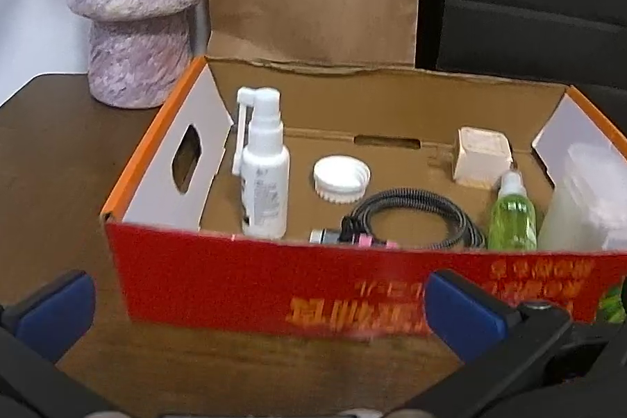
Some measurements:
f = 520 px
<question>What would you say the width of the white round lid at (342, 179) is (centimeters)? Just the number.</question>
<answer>4.0</answer>
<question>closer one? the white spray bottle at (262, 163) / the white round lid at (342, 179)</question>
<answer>white spray bottle</answer>
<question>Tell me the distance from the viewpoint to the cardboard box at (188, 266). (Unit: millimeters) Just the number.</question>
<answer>238</answer>
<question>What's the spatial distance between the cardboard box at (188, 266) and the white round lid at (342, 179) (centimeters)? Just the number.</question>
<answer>16.5</answer>
